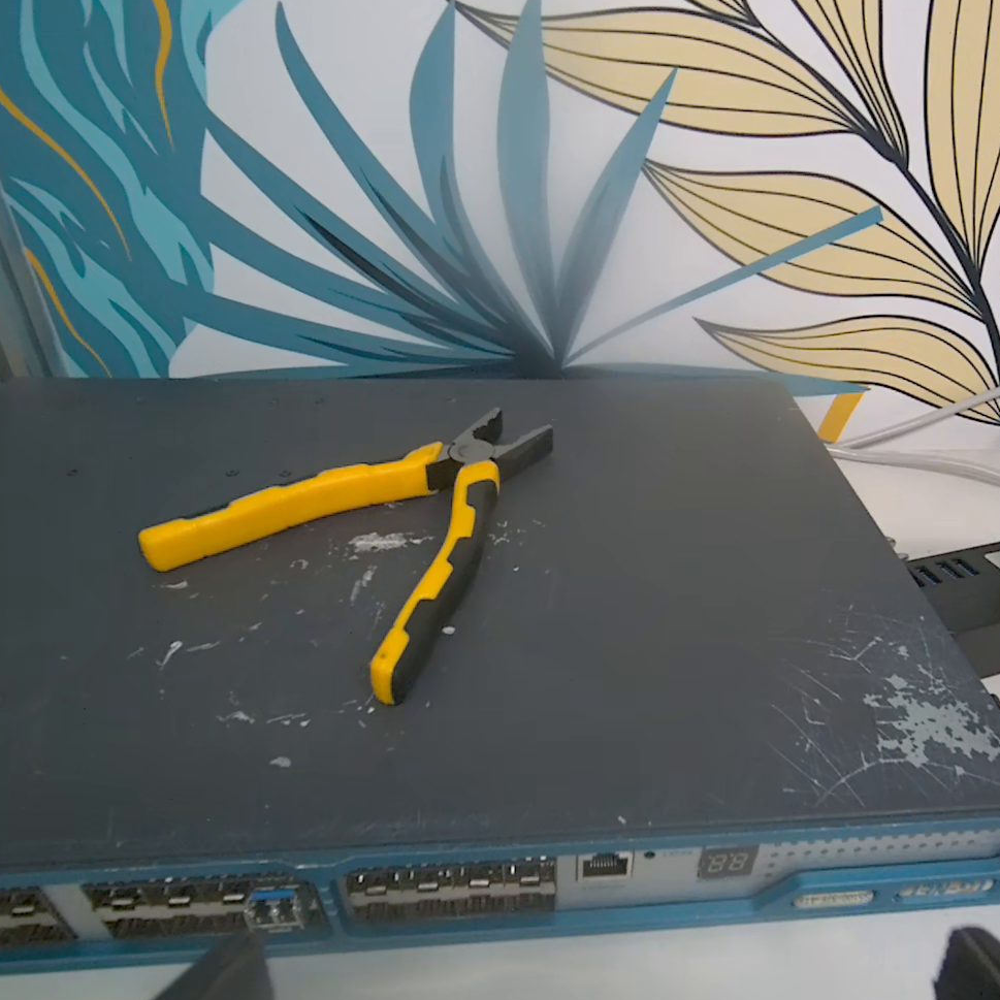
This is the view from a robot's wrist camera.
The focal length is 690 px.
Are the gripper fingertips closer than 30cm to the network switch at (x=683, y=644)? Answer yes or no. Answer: yes
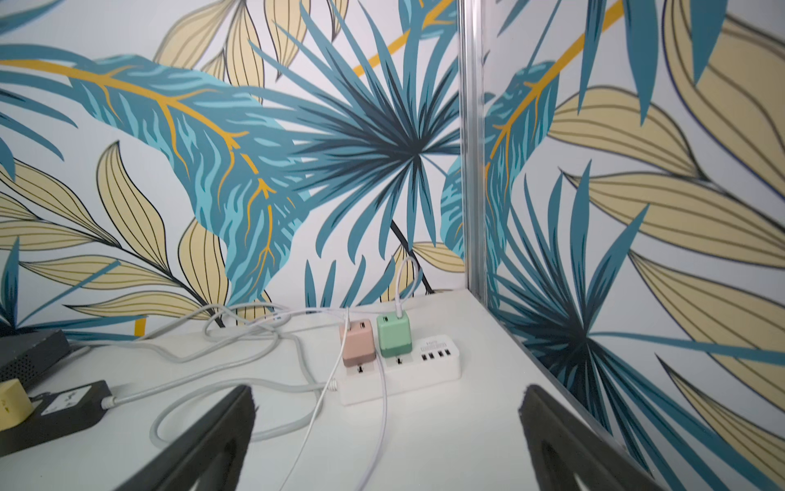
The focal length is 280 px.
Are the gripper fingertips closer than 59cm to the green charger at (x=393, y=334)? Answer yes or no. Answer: yes
